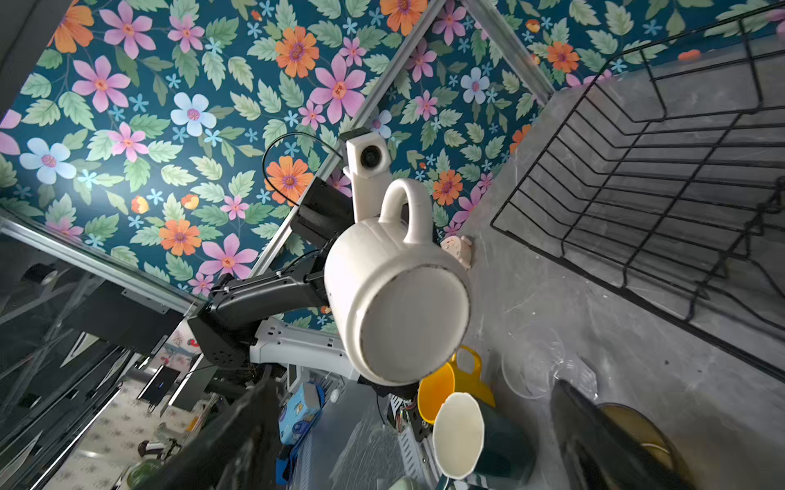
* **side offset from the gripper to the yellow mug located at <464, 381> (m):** right by 0.084
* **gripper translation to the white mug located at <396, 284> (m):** left by 0.005, up by 0.001, forward by 0.057
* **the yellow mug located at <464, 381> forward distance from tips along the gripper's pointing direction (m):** 0.214
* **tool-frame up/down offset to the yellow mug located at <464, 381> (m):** down by 0.281
